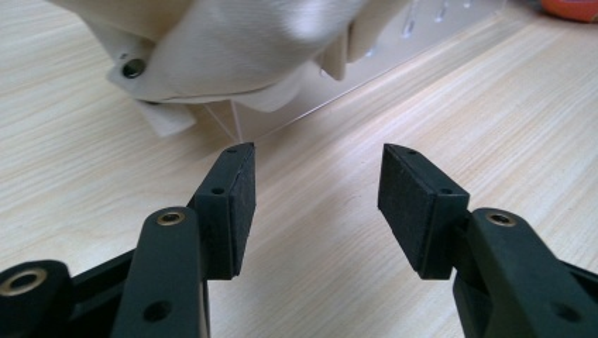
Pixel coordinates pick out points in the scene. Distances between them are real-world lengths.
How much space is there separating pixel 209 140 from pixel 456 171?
0.520 feet

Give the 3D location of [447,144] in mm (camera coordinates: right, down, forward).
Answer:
(98, -16, 201)

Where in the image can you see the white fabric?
(233, 42)

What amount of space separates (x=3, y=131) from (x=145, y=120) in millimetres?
95

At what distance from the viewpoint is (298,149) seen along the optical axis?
198 millimetres

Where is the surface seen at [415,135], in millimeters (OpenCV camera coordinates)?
(78, -23, 206)

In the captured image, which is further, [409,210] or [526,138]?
[526,138]

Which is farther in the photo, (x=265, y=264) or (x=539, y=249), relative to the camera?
(x=265, y=264)

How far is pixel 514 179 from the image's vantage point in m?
0.185

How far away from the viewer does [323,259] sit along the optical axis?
155 mm

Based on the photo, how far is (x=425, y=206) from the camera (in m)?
0.081

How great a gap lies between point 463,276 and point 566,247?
13.1cm

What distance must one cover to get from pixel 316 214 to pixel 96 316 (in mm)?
120

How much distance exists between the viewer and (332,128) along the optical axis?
0.685 ft

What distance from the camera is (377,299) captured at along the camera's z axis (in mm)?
144

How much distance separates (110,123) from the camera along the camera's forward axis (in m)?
0.212

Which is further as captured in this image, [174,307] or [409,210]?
[409,210]

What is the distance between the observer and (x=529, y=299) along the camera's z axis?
0.050 meters
